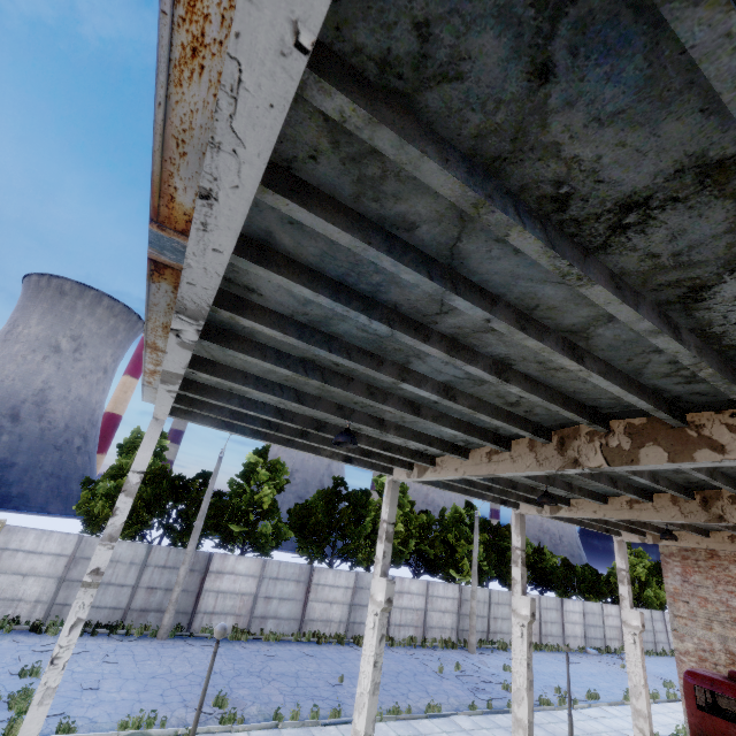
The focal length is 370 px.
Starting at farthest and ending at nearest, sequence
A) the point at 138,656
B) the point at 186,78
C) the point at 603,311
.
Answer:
the point at 138,656
the point at 603,311
the point at 186,78

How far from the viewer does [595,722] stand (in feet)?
54.3

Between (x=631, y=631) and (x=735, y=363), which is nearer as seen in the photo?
(x=735, y=363)

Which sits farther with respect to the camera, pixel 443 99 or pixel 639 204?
pixel 639 204

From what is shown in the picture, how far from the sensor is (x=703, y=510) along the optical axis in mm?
9664

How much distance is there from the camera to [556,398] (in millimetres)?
5938

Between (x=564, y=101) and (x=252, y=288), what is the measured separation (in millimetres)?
3676

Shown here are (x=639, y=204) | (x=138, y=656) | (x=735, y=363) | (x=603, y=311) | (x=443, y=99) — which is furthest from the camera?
(x=138, y=656)

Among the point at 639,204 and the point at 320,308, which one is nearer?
the point at 639,204

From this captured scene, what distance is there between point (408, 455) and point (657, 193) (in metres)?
8.11

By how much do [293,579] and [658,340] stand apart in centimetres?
2328

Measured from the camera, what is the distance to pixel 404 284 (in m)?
4.13

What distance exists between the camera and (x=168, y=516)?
21469 mm

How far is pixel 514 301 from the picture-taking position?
402 cm

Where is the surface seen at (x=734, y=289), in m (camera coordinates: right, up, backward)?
(3.19, 0.69, -3.20)

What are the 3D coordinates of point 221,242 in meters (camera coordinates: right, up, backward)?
(-1.06, 0.91, -2.66)

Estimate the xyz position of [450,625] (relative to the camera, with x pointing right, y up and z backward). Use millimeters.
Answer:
(5844, -18269, -26156)

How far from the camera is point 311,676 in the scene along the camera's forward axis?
16.0 metres

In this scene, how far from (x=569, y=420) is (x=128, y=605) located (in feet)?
69.8

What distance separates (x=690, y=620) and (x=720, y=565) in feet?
8.32

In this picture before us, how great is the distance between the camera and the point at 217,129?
1.87 metres

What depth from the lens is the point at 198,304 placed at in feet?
11.6

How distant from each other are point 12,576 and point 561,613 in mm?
38078
